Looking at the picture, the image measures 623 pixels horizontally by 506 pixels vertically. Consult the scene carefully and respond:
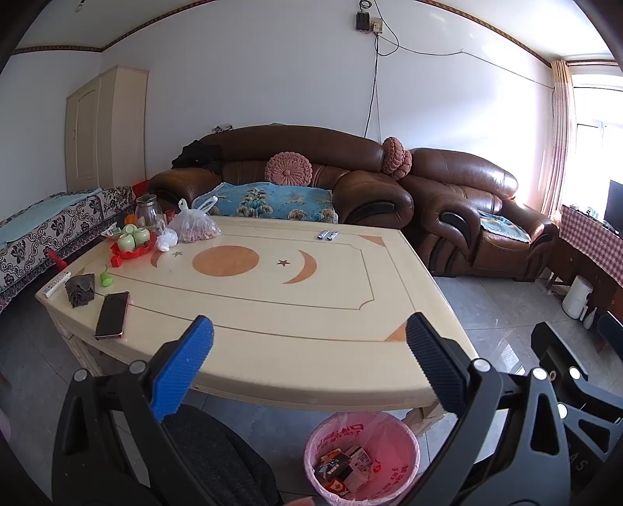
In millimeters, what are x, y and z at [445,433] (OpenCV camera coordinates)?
(481, 660, 570)

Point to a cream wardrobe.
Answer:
(104,125)

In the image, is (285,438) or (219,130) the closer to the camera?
(285,438)

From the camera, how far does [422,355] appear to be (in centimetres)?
9.3

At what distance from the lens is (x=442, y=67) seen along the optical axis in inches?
62.02

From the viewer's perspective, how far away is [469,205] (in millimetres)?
1322

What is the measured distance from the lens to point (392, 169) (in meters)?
1.85

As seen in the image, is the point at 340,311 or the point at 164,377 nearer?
the point at 164,377

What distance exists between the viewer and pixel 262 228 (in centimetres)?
93.4

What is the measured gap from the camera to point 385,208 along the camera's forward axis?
1.36m

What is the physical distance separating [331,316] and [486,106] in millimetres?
2705

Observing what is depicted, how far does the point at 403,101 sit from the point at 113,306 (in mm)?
2453

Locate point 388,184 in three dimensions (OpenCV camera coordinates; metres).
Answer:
(0.460, -0.399, 1.358)

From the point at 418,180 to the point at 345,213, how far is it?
0.77 m

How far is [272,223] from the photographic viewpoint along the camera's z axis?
3.283 feet

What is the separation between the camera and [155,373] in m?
0.06

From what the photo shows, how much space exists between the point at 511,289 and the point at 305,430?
6.037 feet
